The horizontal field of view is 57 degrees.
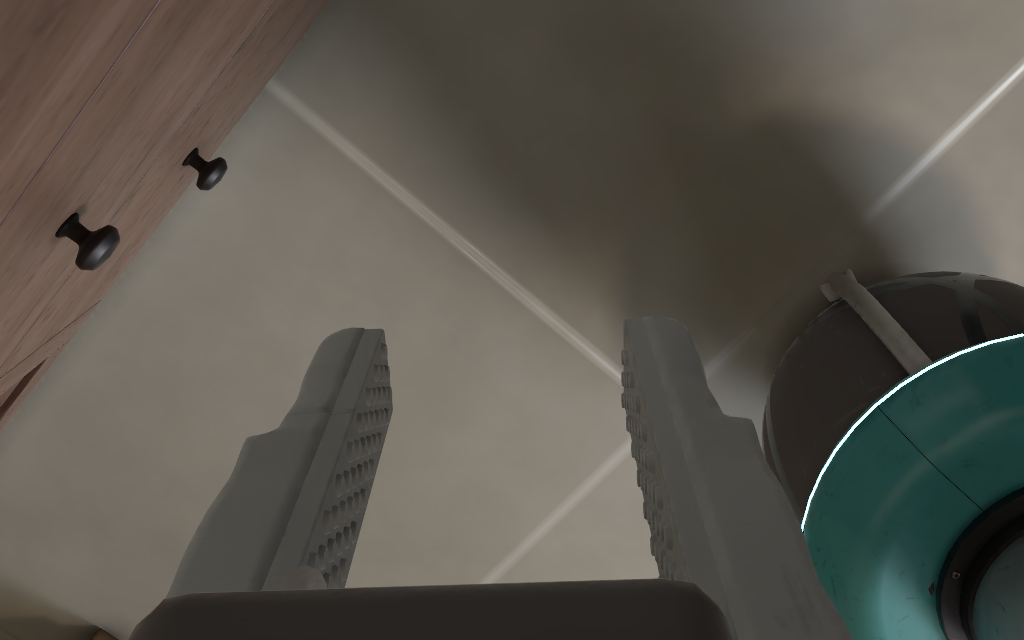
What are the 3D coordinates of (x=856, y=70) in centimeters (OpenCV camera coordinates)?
(35.7, -25.8, 96.9)

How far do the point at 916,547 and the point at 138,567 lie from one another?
0.931 meters

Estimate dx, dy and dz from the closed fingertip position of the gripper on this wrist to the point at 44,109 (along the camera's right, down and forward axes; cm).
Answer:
(-20.2, -10.0, 23.8)

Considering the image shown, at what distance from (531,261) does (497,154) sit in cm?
12.5

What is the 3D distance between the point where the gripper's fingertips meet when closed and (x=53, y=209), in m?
0.465

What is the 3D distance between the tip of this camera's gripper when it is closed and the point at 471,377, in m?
0.929

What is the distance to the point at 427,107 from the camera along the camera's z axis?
98.7cm

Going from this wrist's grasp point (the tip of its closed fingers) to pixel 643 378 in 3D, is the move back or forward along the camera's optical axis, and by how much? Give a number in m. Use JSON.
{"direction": "back", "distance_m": 0.026}

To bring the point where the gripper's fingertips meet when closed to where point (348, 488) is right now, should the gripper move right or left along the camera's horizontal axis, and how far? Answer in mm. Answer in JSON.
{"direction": "left", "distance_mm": 21}

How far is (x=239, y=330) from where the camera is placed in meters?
1.077

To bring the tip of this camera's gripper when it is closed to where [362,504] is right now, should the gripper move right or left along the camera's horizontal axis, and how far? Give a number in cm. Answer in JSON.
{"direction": "left", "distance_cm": 2.1}

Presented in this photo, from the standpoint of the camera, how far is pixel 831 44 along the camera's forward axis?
96.0cm

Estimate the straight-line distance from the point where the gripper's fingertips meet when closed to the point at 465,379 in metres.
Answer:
0.931

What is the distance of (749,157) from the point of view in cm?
100.2

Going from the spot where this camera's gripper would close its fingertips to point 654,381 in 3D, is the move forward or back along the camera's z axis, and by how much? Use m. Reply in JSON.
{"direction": "back", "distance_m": 0.027}

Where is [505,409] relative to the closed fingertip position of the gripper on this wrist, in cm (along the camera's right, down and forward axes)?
(-0.7, 9.8, 94.0)

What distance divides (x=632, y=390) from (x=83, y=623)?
1277mm

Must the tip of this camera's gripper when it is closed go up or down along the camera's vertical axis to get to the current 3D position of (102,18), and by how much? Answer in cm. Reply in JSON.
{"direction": "up", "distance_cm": 13.3}

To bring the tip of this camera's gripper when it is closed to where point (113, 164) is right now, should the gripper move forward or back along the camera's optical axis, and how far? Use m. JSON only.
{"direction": "forward", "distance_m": 0.424}

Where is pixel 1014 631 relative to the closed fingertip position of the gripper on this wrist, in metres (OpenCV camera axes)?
(0.345, 0.205, 0.473)
